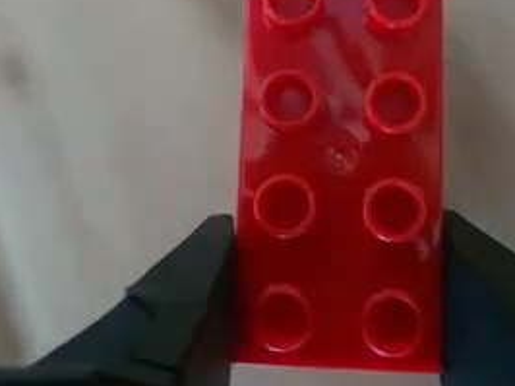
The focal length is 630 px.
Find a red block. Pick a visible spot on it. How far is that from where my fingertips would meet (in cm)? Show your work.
Where the fingertips would meet: at (332, 249), depth ~ 11.0 cm
Red block: at (339, 144), depth ~ 9.7 cm
Forward = object depth - fingertip depth = 9.7 - 11.0 = -1.3 cm
Right of the fingertips ~ 0.0 cm
Down from the fingertips ~ -1.8 cm
Total distance = sqrt(forward**2 + right**2 + down**2) = sqrt((-1.3)**2 + 0.0**2 + (-1.8)**2) = 2.2 cm
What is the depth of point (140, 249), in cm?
12.1
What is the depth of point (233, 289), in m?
0.090
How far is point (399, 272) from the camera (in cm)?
9.4
